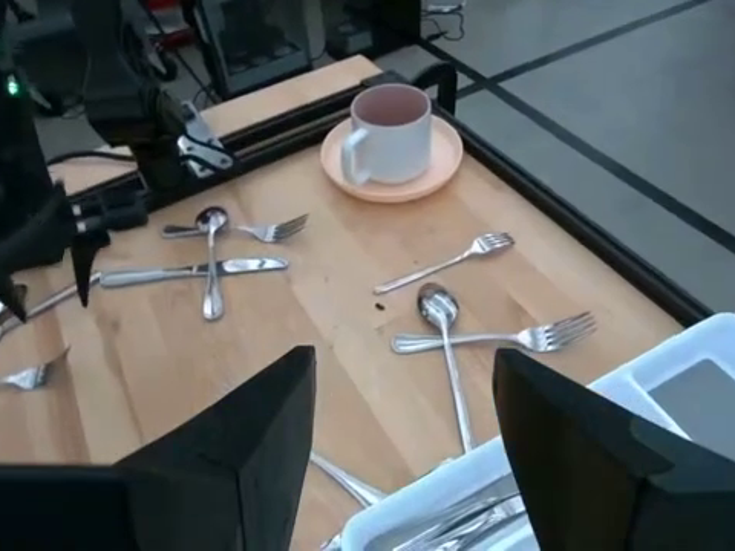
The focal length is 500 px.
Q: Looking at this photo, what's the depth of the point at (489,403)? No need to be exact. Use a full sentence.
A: The point at (489,403) sits 44 cm from the camera.
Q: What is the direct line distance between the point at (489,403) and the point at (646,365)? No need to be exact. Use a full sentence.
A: As the crow flies, the point at (489,403) to the point at (646,365) is 13 cm.
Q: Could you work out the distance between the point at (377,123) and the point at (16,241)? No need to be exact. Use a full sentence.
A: The point at (377,123) and the point at (16,241) are 42 cm apart.
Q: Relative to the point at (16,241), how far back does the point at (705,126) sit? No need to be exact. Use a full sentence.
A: Relative to the camera, the point at (705,126) is deeper than the point at (16,241) by 173 cm.
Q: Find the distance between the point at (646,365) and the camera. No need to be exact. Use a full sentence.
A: By my estimate, the point at (646,365) is 42 cm from the camera.
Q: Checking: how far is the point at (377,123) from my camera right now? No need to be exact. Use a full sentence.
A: The distance between the lens and the point at (377,123) is 62 cm.
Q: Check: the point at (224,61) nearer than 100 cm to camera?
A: no
